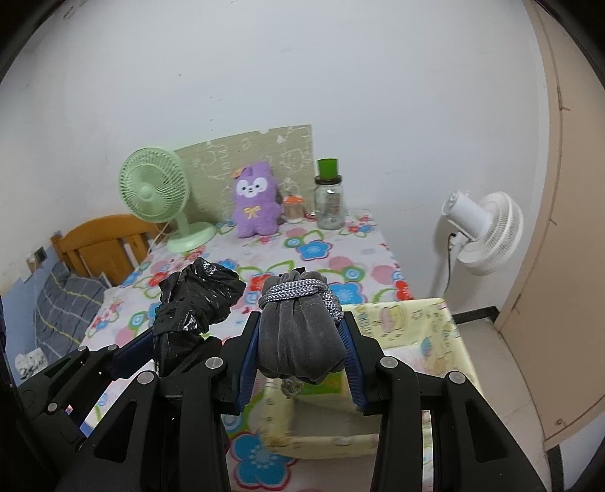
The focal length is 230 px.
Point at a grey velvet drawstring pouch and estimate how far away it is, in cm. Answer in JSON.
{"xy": [299, 339], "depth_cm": 9.7}
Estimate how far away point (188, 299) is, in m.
0.121
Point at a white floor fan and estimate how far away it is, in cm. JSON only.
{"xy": [490, 224], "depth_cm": 51.4}
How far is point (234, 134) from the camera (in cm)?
60.7
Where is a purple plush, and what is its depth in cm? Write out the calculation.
Position in the image: (257, 212)
Endpoints: (233, 201), (275, 197)
Size in the image = sqrt((275 - 233)^2 + (201 - 197)^2) = 42 px
True size ≈ 11.9 cm
Depth = focal length * true size / size in the image = 230 * 11.9 / 42 = 65.2 cm
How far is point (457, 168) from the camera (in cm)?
61.9
